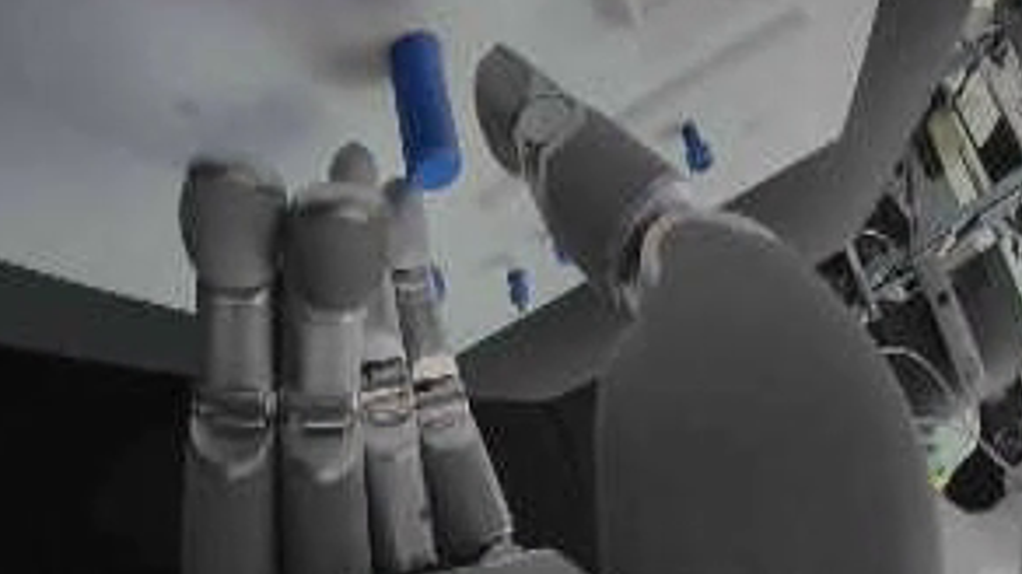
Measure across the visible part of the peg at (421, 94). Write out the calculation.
Actual size ≈ 4.7 cm
Edge pixels: (412, 32), (437, 191)
Size in pixels = sqrt((437 - 412)^2 + (191 - 32)^2) = 161 px
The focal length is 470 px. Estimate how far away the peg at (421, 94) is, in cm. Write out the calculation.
Depth = focal length * actual size / size in pixels = 470 * 4.7 / 161 = 13.7 cm
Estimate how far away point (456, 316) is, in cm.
36.1
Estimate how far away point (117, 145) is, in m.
0.130
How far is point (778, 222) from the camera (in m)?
0.436
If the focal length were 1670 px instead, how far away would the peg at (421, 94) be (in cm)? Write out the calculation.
Depth = focal length * actual size / size in pixels = 1670 * 4.7 / 161 = 48.8 cm
